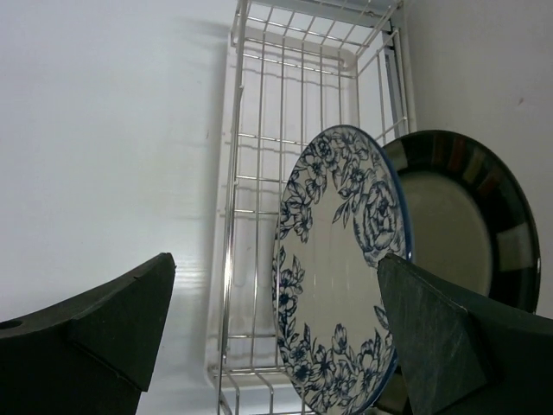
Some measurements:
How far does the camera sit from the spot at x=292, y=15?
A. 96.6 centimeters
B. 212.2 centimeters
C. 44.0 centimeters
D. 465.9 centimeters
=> C
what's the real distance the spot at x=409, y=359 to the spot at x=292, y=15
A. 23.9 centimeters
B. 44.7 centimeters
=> B
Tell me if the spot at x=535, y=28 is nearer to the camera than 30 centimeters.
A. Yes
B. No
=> B
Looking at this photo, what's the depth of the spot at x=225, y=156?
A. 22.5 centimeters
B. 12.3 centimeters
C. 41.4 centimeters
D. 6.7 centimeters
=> C
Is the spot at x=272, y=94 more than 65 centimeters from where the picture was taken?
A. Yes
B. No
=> B
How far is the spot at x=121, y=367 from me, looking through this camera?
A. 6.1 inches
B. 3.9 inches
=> B
